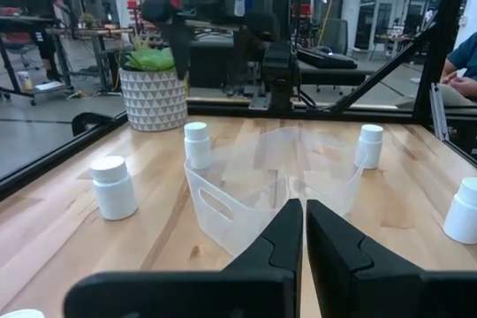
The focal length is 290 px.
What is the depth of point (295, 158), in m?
0.487
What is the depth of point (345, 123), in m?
0.745
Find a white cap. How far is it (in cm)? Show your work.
Position in the image: (109, 171)
Opposite edges: (106, 157), (111, 182)
Span in pixels = √((111 − 106)² + (182 − 157)²) = 25 px
True span ≈ 3.1 cm
Distance = focal length × true span ÷ span in pixels = 290 × 3.1 ÷ 25 = 36.0 cm
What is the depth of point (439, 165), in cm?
52.6
